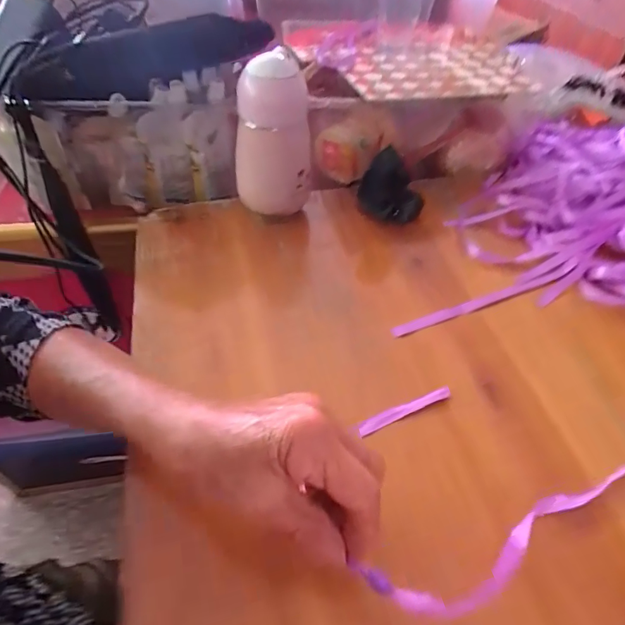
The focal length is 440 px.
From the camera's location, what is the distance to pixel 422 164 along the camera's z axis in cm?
55.6

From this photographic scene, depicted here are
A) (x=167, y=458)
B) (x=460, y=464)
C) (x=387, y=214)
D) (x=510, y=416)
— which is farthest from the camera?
(x=387, y=214)

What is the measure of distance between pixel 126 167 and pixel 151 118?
71 millimetres

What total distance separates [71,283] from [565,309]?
1.787 feet

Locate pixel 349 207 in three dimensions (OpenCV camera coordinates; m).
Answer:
(0.041, -0.117, 0.486)

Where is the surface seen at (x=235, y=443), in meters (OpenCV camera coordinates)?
(-0.035, 0.060, 0.200)

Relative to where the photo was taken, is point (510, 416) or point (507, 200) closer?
point (510, 416)

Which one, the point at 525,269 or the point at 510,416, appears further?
the point at 525,269

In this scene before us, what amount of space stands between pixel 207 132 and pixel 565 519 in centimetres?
47.3

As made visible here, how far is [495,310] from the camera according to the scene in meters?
0.397

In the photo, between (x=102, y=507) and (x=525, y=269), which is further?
(x=102, y=507)

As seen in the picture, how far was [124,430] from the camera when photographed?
22.4cm

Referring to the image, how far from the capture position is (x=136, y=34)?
0.379m

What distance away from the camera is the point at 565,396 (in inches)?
14.81

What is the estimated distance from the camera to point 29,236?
48.8cm

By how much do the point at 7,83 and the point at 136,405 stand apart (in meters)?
0.394

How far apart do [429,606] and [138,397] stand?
0.575ft

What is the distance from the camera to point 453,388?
13.11 inches

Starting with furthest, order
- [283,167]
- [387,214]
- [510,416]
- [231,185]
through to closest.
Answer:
[231,185] → [387,214] → [283,167] → [510,416]

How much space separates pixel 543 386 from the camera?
377mm

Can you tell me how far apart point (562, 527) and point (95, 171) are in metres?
0.567

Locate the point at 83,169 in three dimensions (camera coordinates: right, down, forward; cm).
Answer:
(-27.5, -17.1, 52.7)

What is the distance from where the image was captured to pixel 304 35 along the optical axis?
0.626 metres
